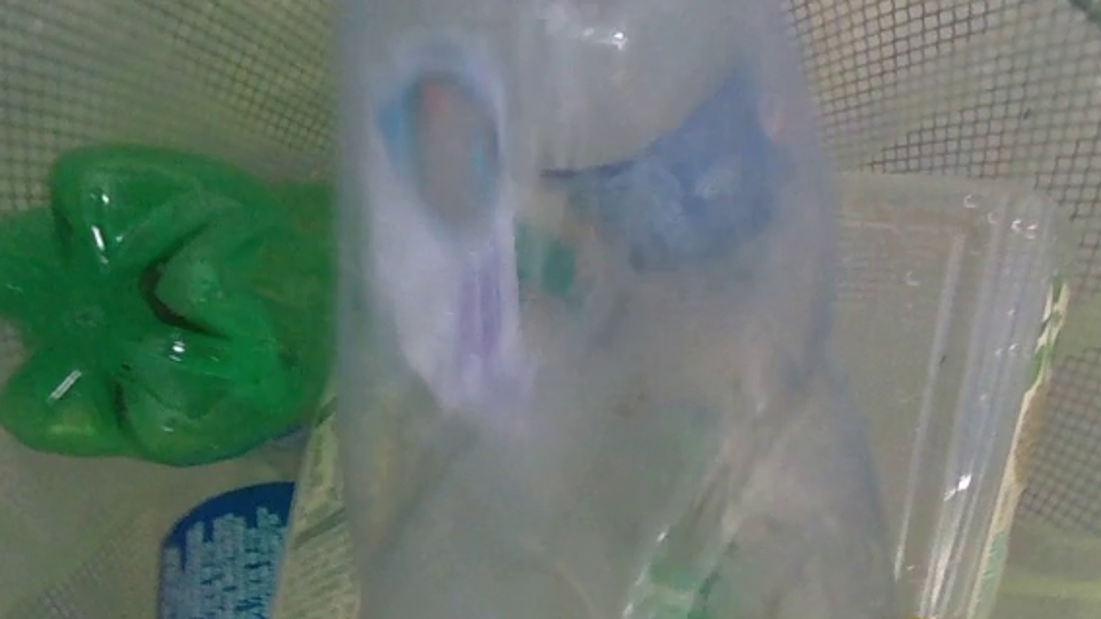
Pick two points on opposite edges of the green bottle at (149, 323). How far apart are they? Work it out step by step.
Actual size ~ 5.6 cm
Opposite edges: (149, 148), (149, 458)
Apparent size = 458 - 148 = 310 px
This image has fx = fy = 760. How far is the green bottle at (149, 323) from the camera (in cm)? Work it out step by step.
Distance from the camera = focal length * actual size / apparent size = 760 * 5.6 / 310 = 13.7 cm
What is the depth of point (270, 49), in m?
0.176
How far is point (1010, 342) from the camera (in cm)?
14.8
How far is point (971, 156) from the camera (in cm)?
17.7
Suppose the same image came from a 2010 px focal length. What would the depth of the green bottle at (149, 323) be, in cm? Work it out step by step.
Distance from the camera = focal length * actual size / apparent size = 2010 * 5.6 / 310 = 36.3 cm
